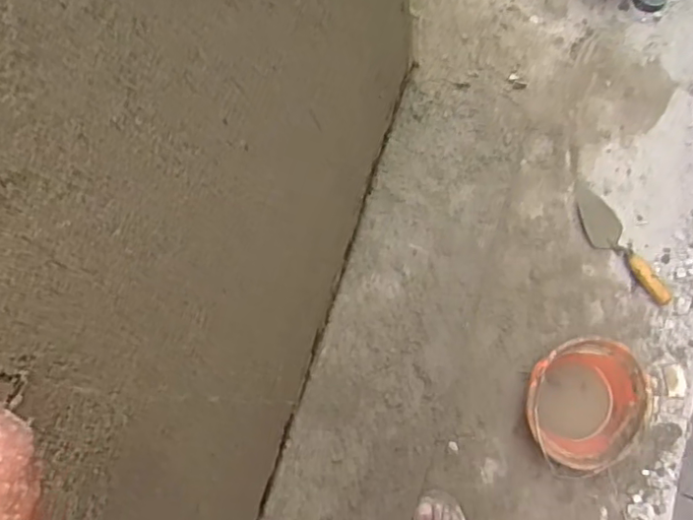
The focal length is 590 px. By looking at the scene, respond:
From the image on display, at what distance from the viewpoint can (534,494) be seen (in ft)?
4.03

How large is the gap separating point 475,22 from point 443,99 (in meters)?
0.26

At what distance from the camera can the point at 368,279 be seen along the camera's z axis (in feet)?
4.42

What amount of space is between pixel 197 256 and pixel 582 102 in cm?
120.4

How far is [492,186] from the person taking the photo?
1.38 m

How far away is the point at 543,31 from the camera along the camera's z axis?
1483 millimetres

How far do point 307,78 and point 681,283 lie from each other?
3.326 feet

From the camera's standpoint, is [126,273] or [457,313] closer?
[126,273]

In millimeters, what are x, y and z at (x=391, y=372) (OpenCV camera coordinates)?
(99, 248, 1287)

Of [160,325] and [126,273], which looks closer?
[126,273]

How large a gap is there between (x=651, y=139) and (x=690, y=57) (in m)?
0.23

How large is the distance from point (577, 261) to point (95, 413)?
1.11 meters

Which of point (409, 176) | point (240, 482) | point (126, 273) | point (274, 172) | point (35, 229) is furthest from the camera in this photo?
point (409, 176)

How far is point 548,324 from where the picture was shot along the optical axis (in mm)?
1305

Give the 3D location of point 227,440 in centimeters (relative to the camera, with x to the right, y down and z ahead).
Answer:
(-16.2, 24.9, 82.1)

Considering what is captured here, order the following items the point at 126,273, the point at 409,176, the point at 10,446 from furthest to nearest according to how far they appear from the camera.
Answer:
1. the point at 409,176
2. the point at 126,273
3. the point at 10,446

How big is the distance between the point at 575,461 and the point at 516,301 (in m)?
0.37

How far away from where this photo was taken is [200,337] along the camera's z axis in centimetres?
64.1

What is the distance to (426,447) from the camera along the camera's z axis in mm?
1248

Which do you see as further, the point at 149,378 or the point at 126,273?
the point at 149,378

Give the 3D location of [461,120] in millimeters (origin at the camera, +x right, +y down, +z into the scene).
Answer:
(282, -343, 1427)

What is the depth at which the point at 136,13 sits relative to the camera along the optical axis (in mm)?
392

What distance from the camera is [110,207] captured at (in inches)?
16.80
